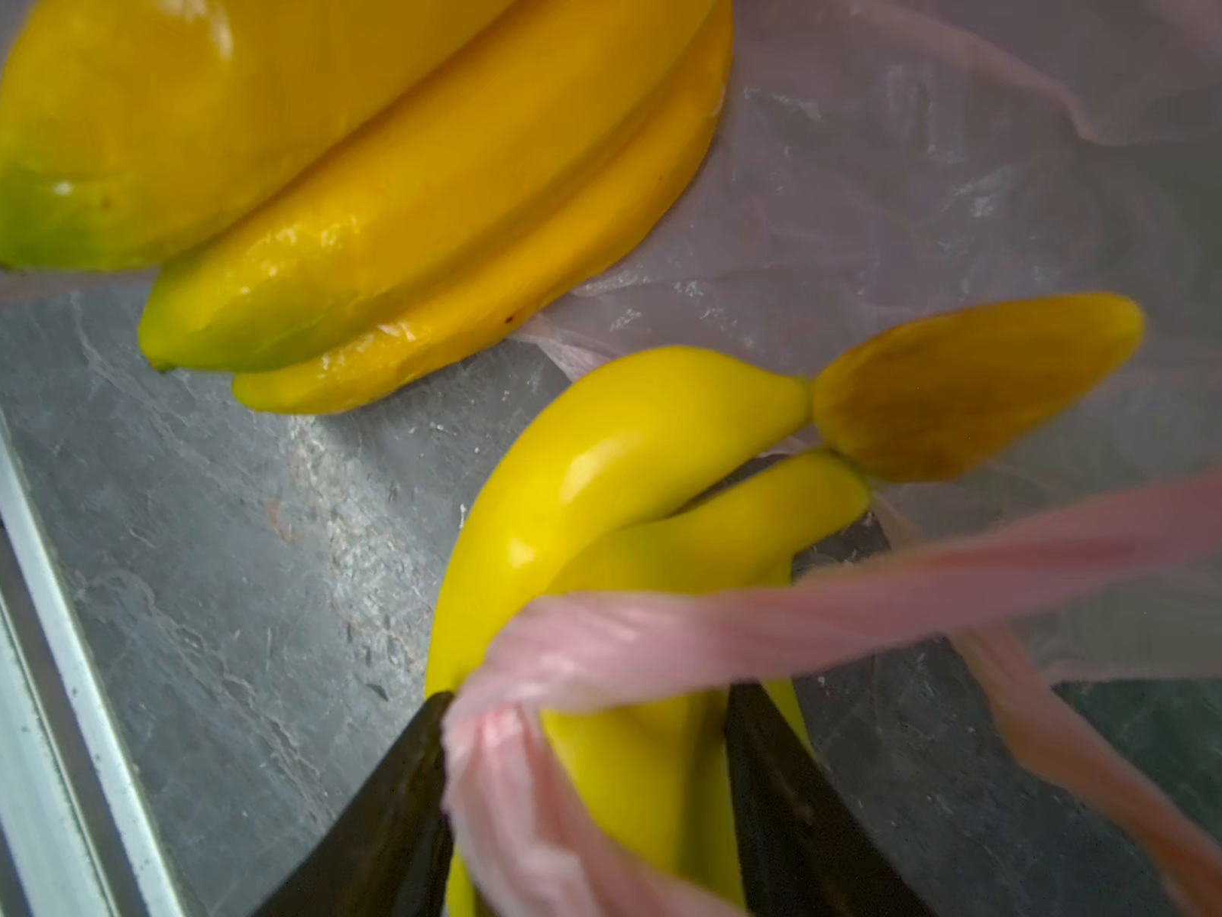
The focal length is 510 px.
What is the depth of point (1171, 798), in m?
0.15
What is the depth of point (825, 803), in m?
0.06
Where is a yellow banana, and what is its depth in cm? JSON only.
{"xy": [477, 307], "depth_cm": 12.7}
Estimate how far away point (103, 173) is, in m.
0.08
